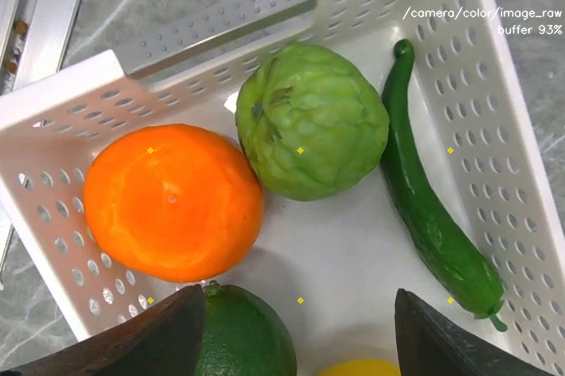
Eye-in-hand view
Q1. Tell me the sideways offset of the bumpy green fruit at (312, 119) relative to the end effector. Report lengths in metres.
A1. Right 0.003 metres

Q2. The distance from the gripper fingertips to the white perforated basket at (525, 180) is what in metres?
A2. 0.121 metres

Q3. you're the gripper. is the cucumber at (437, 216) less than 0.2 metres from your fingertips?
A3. Yes

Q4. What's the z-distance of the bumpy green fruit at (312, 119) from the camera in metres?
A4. 0.191 metres

